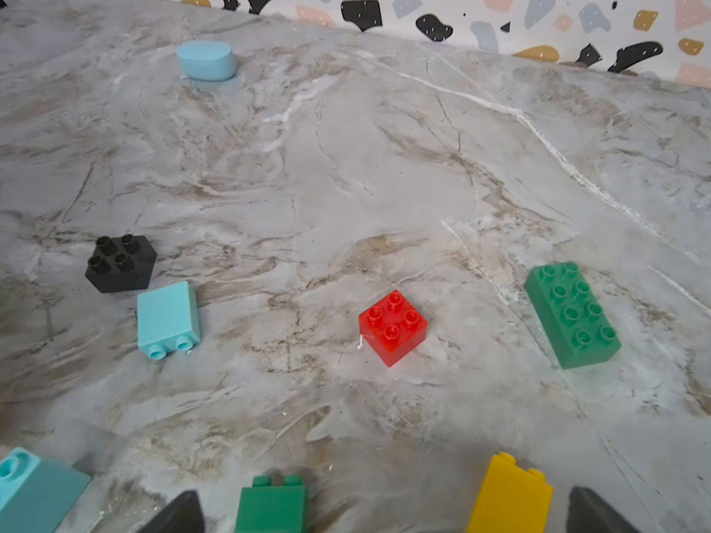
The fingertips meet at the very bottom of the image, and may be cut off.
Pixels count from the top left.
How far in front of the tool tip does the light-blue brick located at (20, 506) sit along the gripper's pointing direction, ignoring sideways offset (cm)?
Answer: Around 5.0 cm to go.
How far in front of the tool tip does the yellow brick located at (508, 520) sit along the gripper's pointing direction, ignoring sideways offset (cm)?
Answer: Around 5.7 cm to go.
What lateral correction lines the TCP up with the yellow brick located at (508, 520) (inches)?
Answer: 2.2 in right, roughly.
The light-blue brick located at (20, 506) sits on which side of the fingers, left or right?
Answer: Easy: left.
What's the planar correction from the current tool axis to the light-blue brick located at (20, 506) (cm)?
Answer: Move 16.5 cm left and 6.9 cm down.
